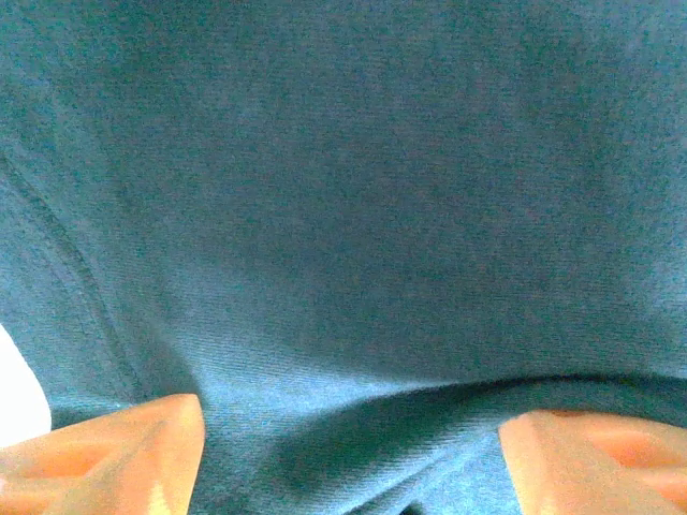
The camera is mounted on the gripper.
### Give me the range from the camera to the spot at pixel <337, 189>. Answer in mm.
77 mm.

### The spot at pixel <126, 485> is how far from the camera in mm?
63 mm.

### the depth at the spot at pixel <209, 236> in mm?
84 mm.

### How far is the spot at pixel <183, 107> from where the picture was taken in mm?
76 mm.

